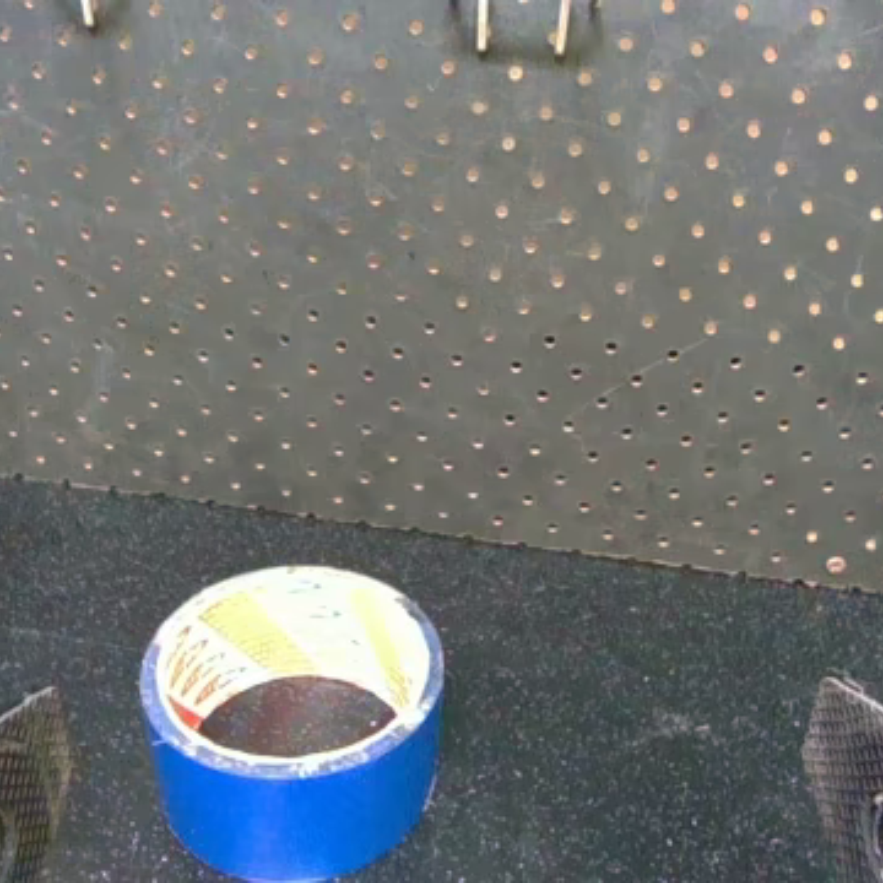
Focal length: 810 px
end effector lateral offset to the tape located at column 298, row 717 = left: 52 millimeters
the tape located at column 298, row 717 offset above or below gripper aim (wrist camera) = down: 141 millimeters
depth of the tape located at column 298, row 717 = 280 millimeters
